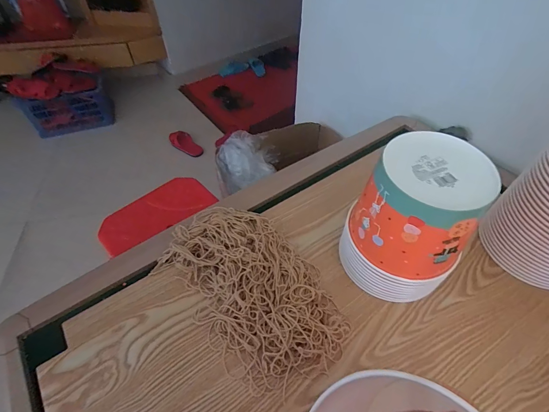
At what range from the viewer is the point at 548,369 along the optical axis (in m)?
0.414

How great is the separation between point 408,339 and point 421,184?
23.0 cm

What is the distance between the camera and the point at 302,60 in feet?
3.431

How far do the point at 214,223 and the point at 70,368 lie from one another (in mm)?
276

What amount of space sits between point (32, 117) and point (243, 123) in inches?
47.29

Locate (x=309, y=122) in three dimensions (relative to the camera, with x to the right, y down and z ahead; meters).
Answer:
(0.124, -0.297, 1.118)

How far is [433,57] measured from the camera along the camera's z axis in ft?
2.693

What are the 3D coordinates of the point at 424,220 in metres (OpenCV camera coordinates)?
(0.165, 0.016, 0.345)

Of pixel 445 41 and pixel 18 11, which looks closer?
pixel 445 41

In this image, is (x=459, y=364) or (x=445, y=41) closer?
(x=459, y=364)

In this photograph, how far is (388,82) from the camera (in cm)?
92.4

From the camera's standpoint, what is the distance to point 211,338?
44.1 centimetres

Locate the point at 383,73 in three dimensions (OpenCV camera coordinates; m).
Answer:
(0.321, -0.390, 0.923)

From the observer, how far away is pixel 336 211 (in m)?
0.578

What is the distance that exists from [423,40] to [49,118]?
189.6 centimetres

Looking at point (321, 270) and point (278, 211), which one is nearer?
point (321, 270)

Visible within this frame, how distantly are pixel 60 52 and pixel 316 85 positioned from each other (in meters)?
1.512

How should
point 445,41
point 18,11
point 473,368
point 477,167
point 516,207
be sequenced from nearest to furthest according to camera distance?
1. point 477,167
2. point 473,368
3. point 516,207
4. point 445,41
5. point 18,11

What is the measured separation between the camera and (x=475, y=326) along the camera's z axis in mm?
448

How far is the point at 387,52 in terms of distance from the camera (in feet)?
2.916

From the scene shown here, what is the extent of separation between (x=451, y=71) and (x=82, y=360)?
0.998m

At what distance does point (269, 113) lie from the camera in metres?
2.275

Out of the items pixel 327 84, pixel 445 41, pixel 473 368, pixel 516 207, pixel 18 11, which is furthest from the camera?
pixel 18 11
